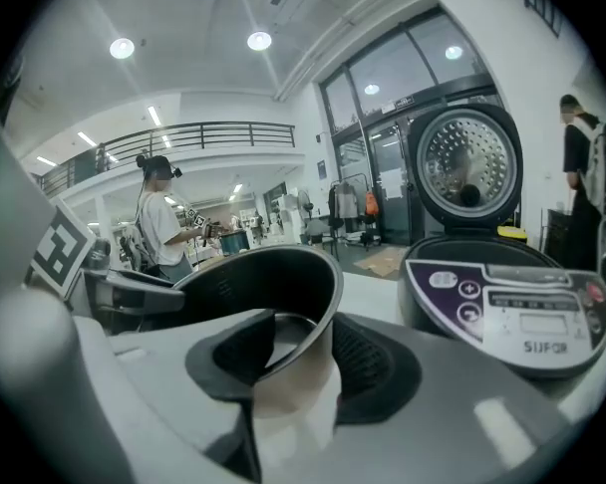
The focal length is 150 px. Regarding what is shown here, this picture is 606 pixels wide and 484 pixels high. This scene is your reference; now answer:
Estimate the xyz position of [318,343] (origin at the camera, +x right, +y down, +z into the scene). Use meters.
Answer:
(0.010, 0.066, 0.087)

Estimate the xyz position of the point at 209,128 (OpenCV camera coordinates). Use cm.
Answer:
(-224.0, -269.4, 273.4)

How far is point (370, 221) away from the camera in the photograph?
274.5 centimetres

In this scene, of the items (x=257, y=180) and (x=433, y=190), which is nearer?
(x=433, y=190)

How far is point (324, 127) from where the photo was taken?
3115mm

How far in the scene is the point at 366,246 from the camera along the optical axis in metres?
2.885

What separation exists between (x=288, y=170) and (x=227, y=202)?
9.234ft

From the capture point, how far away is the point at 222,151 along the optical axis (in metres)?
2.795

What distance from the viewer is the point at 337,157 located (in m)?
3.387

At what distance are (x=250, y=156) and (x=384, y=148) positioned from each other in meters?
2.978

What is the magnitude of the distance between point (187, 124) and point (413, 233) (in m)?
5.409

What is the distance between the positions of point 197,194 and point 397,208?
6.278m

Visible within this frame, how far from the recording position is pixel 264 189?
567.4 centimetres

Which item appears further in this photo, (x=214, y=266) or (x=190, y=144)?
(x=190, y=144)

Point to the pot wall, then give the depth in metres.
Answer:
(251, 281), 0.191 metres

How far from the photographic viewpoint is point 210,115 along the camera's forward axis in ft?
8.793

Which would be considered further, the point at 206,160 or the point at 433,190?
the point at 206,160

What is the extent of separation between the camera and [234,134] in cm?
305.0
